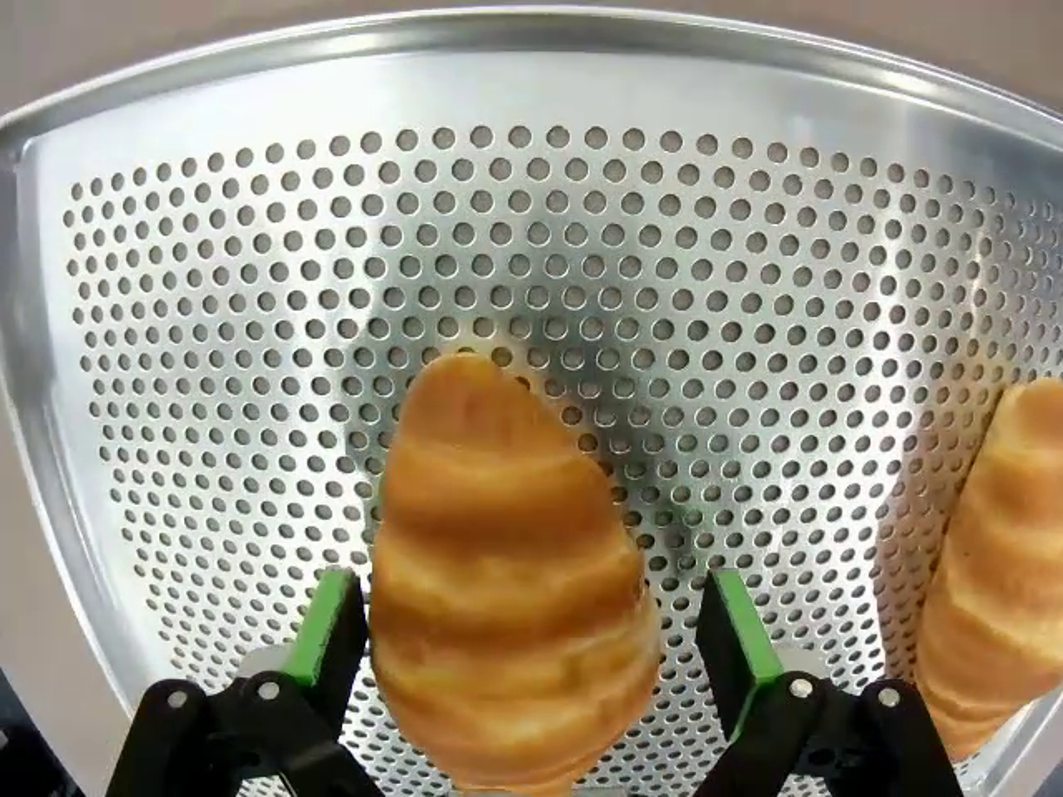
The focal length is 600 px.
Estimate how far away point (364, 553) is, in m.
0.15
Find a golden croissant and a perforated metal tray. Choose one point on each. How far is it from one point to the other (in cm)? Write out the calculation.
Golden croissant: pixel (507, 616), depth ≈ 11.2 cm
Perforated metal tray: pixel (748, 249), depth ≈ 12.7 cm
Gap in the image plane ≈ 9.3 cm
Depth gap = 12.7 - 11.2 = 1.5 cm
Straight-line distance = sqrt(gap in the image plane^2 + depth gap^2) = sqrt(9.3^2 + 1.5^2) = 9.4 cm
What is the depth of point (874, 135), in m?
0.12
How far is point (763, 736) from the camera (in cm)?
7.6
